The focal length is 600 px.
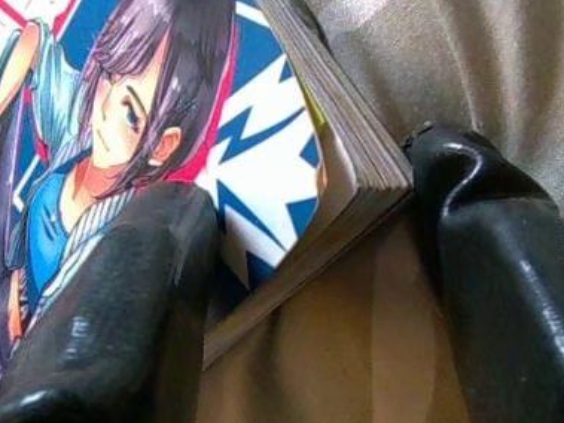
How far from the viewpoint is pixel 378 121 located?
0.315 feet

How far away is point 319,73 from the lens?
9.9 centimetres

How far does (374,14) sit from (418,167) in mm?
28

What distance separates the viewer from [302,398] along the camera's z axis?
0.10 m

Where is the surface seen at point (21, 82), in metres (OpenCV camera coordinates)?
(-0.072, -0.035, 0.169)

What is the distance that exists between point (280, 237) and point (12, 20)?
0.421 feet

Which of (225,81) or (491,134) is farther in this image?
(225,81)

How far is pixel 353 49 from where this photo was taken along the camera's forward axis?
10.2 centimetres

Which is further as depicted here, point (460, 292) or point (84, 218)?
point (84, 218)

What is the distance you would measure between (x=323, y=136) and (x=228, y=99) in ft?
0.08

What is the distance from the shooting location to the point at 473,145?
0.09 metres

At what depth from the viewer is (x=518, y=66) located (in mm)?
86

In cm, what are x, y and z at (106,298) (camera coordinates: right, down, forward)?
(-1.8, 0.9, 6.2)

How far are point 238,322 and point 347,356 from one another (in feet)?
0.07

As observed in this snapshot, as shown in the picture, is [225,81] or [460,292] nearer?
[460,292]

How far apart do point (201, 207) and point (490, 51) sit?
0.163 ft

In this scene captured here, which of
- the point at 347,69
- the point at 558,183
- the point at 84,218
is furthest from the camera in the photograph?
the point at 84,218

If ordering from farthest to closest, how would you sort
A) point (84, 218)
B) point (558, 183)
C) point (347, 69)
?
1. point (84, 218)
2. point (347, 69)
3. point (558, 183)

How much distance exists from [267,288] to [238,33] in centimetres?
4.5

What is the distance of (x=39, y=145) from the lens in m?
0.15

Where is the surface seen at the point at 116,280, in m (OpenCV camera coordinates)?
(-0.018, 0.007, 0.064)

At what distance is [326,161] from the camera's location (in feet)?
0.29

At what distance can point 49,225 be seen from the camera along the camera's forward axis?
15.8cm
